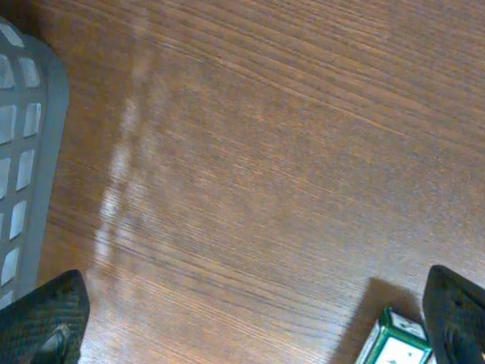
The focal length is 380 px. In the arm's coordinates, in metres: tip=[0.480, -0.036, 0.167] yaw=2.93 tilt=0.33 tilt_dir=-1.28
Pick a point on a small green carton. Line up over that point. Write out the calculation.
Small green carton: pixel (395, 345)
Where the gripper would land: (298, 162)
Gap right in the image ≈ 0.069 m
Gap up in the image ≈ -0.117 m
Image right, in the arm's axes = (cos(yaw), sin(yaw)) = (cos(2.93), sin(2.93)) = (-0.978, 0.210)
Image up, in the arm's axes = (-sin(yaw), cos(yaw)) = (-0.210, -0.978)
Move = gap right * image right + gap up * image up = 0.069 * (-0.978, 0.210) + (-0.117) * (-0.210, -0.978) = (-0.043, 0.129) m
Target = tip + move = (0.480, -0.036) + (-0.043, 0.129) = (0.437, 0.093) m
Distance to move = sqrt((-0.043)^2 + 0.129^2) = 0.136 m
Lined up before moving (within 0.02 m)? 0.136 >= 0.02, so no
